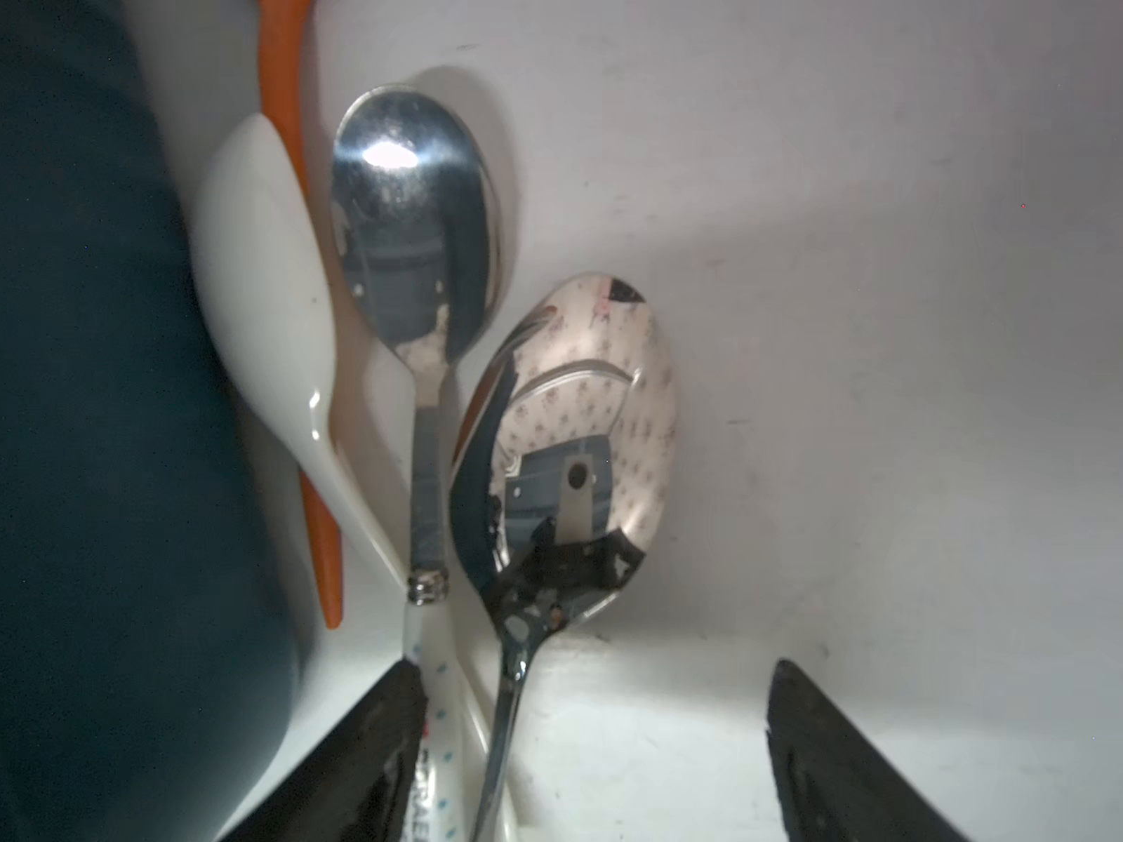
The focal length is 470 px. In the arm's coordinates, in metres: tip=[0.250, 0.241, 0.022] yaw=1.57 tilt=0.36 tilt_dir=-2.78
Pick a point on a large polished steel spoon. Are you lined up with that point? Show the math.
Large polished steel spoon: at (577, 409)
Spot straight below the gripper: (590, 641)
Offset right in the image ≈ -0.001 m
Offset up in the image ≈ 0.053 m
Image right, in the arm's axes = (cos(yaw), sin(yaw)) = (cos(1.57), sin(1.57)) = (0.001, 1.000)
Image up, in the arm's axes = (-sin(yaw), cos(yaw)) = (-1.000, 0.001)
Move = offset right × image right + offset up × image up = -0.001 × (0.001, 1.000) + 0.053 × (-1.000, 0.001) = (-0.053, -0.001) m
New position = tip + move = (0.250, 0.241) + (-0.053, -0.001) = (0.197, 0.240) m
Distance to move = √((-0.053)² + (-0.001)²) = 0.053 m
Lined up (within 0.02 m)? 0.053 ≥ 0.02, so no
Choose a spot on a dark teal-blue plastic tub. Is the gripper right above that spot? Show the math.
Dark teal-blue plastic tub: at (50, 437)
Spot straight below the gripper: (590, 641)
Offset right in the image ≈ -0.073 m
Offset up in the image ≈ 0.051 m
Image right, in the arm's axes = (cos(yaw), sin(yaw)) = (cos(1.57), sin(1.57)) = (0.001, 1.000)
Image up, in the arm's axes = (-sin(yaw), cos(yaw)) = (-1.000, 0.001)
Move = offset right × image right + offset up × image up = -0.073 × (0.001, 1.000) + 0.051 × (-1.000, 0.001) = (-0.051, -0.073) m
New position = tip + move = (0.250, 0.241) + (-0.051, -0.073) = (0.199, 0.168) m
Distance to move = √((-0.051)² + (-0.073)²) = 0.089 m
Lined up (within 0.02 m)? 0.089 ≥ 0.02, so no
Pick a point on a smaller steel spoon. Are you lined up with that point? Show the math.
Smaller steel spoon: at (416, 241)
Spot straight below the gripper: (590, 641)
Offset right in the image ≈ -0.032 m
Offset up in the image ≈ 0.082 m
Image right, in the arm's axes = (cos(yaw), sin(yaw)) = (cos(1.57), sin(1.57)) = (0.001, 1.000)
Image up, in the arm's axes = (-sin(yaw), cos(yaw)) = (-1.000, 0.001)
Move = offset right × image right + offset up × image up = -0.032 × (0.001, 1.000) + 0.082 × (-1.000, 0.001) = (-0.082, -0.032) m
New position = tip + move = (0.250, 0.241) + (-0.082, -0.032) = (0.168, 0.209) m
Distance to move = √((-0.082)² + (-0.032)²) = 0.088 m
Lined up (within 0.02 m)? 0.088 ≥ 0.02, so no
